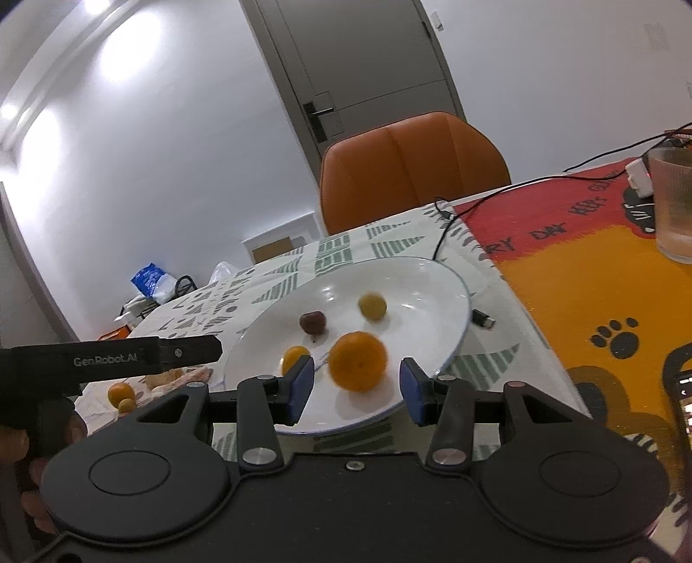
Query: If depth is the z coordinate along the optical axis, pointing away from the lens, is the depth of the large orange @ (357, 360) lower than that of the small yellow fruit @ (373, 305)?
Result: yes
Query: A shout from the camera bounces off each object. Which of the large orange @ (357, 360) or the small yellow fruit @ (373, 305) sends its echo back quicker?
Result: the large orange
